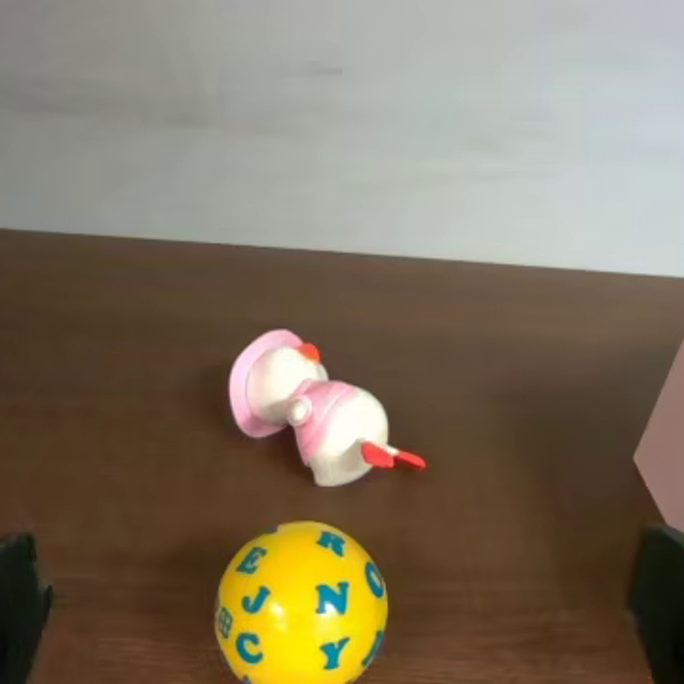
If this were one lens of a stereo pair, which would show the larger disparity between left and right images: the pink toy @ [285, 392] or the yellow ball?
the yellow ball

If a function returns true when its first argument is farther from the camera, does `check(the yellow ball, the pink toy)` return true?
no

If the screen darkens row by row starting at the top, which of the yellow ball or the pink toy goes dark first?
the pink toy

